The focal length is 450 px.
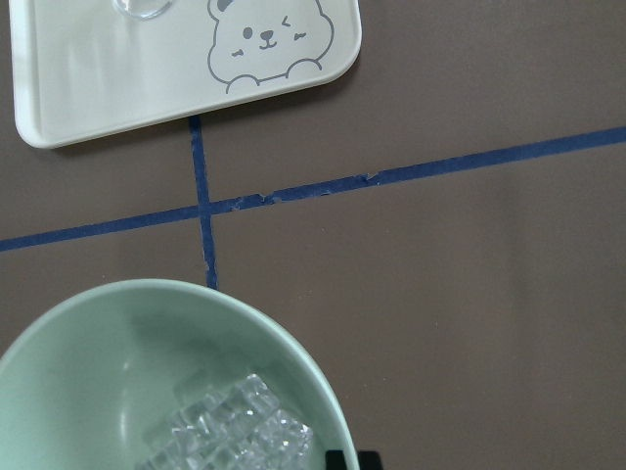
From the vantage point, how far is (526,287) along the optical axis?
29.6 cm

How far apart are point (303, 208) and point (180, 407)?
18.2 centimetres

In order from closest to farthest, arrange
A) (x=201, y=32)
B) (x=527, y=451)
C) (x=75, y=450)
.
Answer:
(x=75, y=450)
(x=527, y=451)
(x=201, y=32)

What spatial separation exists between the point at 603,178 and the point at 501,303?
0.334 ft

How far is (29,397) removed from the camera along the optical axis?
0.577 ft

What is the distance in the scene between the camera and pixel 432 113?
1.043 feet

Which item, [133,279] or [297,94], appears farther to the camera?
[133,279]

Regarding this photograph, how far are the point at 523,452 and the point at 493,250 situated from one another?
131 millimetres

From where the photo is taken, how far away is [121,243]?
379mm

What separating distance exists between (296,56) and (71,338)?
0.26m

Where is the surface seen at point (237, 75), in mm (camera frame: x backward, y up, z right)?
(-357, 124, -61)

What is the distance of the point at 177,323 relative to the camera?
7.37 inches

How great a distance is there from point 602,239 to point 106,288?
286 millimetres

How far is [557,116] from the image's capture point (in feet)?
0.97

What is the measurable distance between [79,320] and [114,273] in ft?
0.70

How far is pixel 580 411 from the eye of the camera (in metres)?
0.28

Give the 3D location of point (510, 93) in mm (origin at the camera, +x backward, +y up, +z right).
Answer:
(-305, 95, 132)

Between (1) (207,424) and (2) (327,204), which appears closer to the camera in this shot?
(1) (207,424)

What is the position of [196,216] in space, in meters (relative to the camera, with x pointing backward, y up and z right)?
(-0.362, 0.013, -0.095)

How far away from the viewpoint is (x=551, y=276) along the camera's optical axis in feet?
0.96

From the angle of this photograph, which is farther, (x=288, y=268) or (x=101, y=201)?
(x=101, y=201)

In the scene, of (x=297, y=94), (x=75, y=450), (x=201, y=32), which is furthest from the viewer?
(x=201, y=32)

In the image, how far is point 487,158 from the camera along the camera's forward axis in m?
0.31
